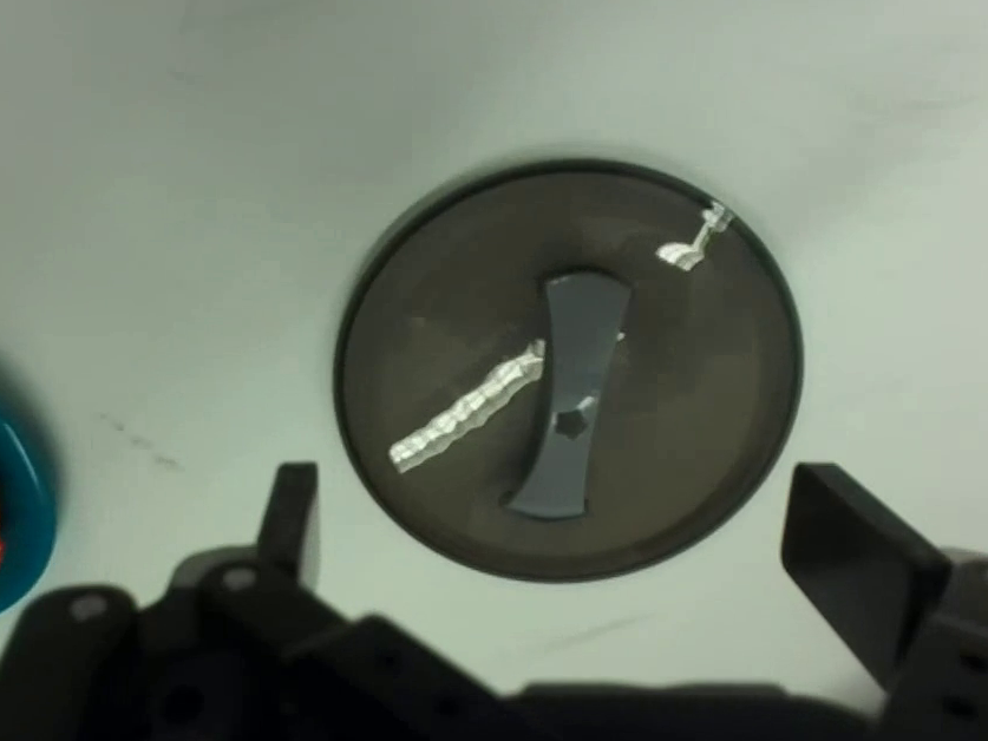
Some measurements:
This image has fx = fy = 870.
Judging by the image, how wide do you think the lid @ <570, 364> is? It's about 0.11 metres across.
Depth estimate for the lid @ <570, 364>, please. About 0.20 metres from the camera.
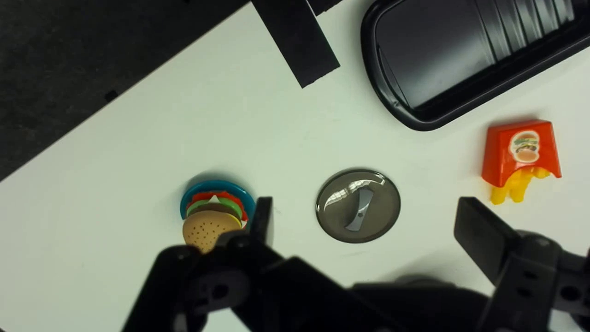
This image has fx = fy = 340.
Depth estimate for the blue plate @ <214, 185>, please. About 0.42 metres from the camera.
